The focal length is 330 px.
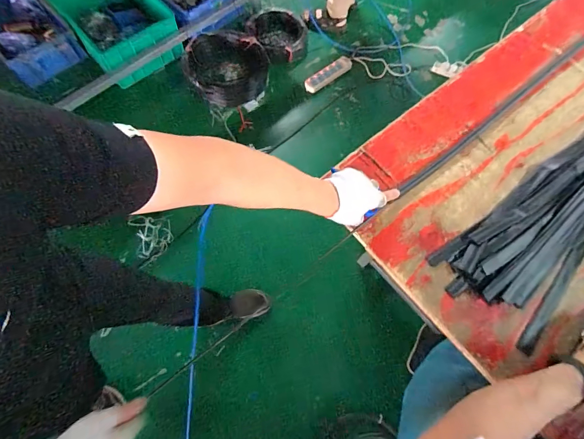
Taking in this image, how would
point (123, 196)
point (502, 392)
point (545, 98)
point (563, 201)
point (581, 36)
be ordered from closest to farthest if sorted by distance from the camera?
point (502, 392), point (563, 201), point (545, 98), point (581, 36), point (123, 196)

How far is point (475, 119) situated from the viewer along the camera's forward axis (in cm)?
77.0

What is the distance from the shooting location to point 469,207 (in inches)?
27.10

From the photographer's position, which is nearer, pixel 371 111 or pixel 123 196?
pixel 123 196

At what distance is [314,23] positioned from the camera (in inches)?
71.69

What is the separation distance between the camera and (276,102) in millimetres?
1709

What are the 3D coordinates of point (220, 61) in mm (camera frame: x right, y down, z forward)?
(-373, -824, 1701)

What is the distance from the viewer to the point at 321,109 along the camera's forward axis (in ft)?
5.444

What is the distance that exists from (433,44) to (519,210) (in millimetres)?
1561

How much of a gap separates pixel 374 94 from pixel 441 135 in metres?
1.079

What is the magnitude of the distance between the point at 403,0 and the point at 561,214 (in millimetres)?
1891

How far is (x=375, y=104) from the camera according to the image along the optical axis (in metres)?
1.688

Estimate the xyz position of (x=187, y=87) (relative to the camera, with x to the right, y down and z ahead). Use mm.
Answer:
(-530, -666, 1649)

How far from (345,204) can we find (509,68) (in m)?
0.608

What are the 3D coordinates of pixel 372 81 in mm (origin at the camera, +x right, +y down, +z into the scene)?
(434, -742, 1757)

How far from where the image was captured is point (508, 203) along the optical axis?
0.688m

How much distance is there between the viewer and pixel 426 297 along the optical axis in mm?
635

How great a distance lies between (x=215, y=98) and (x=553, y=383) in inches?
64.16

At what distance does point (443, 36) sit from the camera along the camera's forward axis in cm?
188.1

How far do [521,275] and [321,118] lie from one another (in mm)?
1216

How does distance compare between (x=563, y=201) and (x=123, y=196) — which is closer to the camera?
(x=563, y=201)

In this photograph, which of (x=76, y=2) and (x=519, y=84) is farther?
(x=76, y=2)

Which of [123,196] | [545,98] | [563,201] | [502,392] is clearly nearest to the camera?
[502,392]
